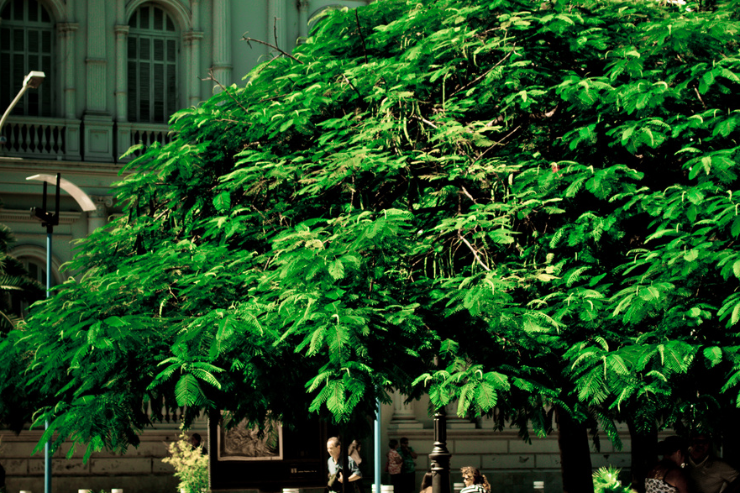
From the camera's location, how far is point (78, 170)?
127 ft

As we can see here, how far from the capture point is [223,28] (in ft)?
132

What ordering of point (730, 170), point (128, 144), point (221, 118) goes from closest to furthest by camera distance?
1. point (730, 170)
2. point (221, 118)
3. point (128, 144)

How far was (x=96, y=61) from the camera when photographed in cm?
3944

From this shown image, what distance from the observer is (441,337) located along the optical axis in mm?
14317

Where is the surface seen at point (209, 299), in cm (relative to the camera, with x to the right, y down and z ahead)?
(-153, 51, 1478)

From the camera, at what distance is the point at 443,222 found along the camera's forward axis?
579 inches

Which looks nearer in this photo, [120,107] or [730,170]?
[730,170]

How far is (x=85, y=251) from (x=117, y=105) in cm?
2156

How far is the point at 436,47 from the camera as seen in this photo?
15.6m

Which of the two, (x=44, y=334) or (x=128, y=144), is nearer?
(x=44, y=334)

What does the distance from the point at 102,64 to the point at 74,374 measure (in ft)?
85.5

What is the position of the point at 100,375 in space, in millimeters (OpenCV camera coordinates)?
(-2454, 1181, 14185)

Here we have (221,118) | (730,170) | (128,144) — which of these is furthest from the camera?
(128,144)

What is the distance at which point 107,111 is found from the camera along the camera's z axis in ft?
130

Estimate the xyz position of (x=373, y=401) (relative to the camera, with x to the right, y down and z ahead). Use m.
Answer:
(0.03, 1.46, 14.36)

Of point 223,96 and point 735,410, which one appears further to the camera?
point 223,96

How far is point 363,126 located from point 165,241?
9.63 feet

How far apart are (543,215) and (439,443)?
1024 cm

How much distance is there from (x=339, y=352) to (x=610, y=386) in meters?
2.35

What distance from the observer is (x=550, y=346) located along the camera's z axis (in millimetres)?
13897

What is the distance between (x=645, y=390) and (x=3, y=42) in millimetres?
29191

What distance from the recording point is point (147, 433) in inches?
1475
